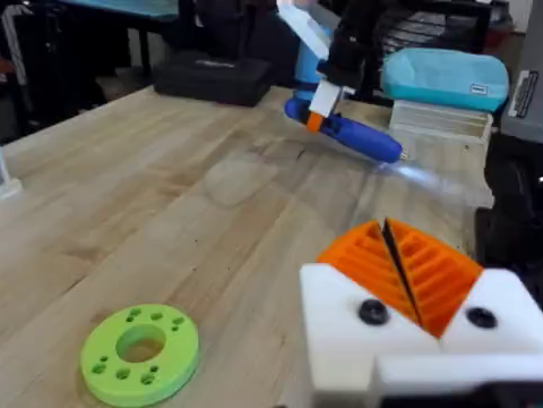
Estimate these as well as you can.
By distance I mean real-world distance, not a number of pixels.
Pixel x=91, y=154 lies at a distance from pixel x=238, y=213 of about 27.5 centimetres.
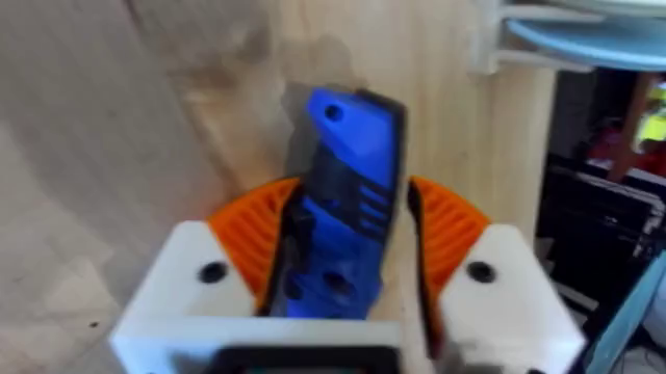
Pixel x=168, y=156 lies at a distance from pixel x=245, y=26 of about 6.1 centimetres.
